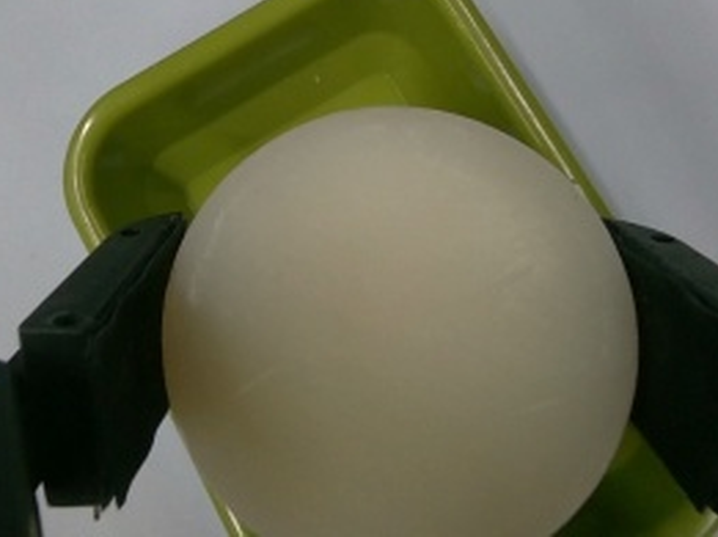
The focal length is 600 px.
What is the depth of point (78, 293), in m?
0.072
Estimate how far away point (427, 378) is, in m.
0.073
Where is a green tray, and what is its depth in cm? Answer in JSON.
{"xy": [370, 34], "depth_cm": 13.5}
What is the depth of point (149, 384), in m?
0.079
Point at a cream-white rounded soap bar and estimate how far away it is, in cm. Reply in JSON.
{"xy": [403, 312], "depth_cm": 7.3}
